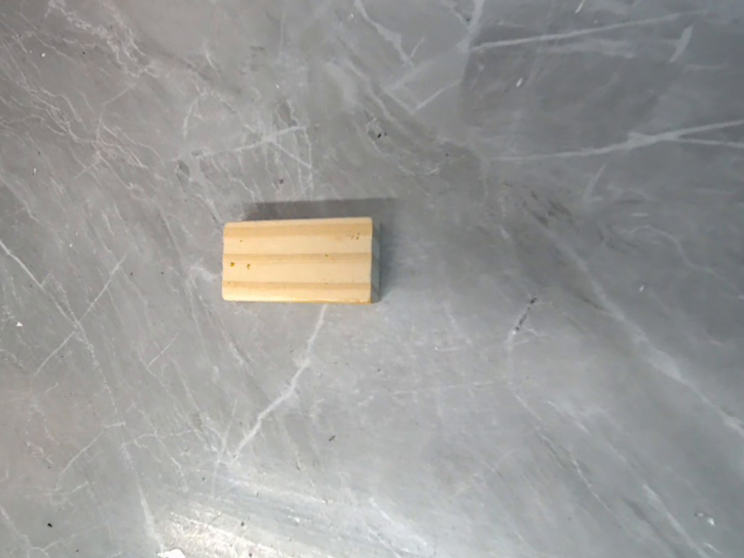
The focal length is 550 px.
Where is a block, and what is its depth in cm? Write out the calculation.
Location: (307, 260)
Endpoints: (223, 260), (376, 260)
Span in the image = 376 - 223 = 153 px
Actual span ≈ 6.0 cm
Depth = focal length × actual span / span in the image = 550 × 6.0 / 153 = 21.6 cm
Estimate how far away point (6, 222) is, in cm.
27.2
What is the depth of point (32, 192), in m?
0.27
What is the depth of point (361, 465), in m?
0.21
